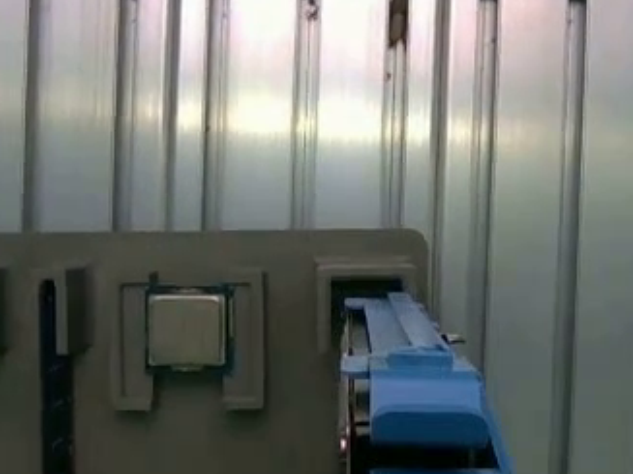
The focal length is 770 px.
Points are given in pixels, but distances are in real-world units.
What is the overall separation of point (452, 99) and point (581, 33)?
67 millimetres

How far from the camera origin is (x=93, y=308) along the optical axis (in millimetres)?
336

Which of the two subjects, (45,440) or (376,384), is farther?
(45,440)

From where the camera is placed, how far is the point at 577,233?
34.1 cm

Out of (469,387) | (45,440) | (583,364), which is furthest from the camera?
(583,364)

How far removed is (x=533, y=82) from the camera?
0.340 meters

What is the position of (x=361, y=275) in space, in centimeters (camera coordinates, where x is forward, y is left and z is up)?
(30.9, -1.8, -1.6)

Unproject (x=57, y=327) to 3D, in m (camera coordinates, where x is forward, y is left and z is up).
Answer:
(0.320, 0.106, -0.037)

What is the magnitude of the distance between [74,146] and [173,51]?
6.1cm

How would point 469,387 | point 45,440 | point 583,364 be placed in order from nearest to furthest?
point 469,387 → point 45,440 → point 583,364

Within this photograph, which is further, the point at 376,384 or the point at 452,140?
the point at 452,140

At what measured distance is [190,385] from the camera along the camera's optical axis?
0.338 m

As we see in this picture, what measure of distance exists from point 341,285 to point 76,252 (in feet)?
0.383

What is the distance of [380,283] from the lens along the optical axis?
0.317 m

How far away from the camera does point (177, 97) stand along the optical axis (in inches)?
13.63

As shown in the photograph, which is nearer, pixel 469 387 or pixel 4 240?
pixel 469 387

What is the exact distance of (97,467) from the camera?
34.1 centimetres

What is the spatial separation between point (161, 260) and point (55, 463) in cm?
9.6

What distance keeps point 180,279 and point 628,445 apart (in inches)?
8.42

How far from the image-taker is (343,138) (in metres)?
0.343

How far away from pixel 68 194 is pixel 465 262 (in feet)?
0.590

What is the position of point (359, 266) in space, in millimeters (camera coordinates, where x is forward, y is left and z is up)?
(310, -17, -12)

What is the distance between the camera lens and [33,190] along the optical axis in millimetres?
350
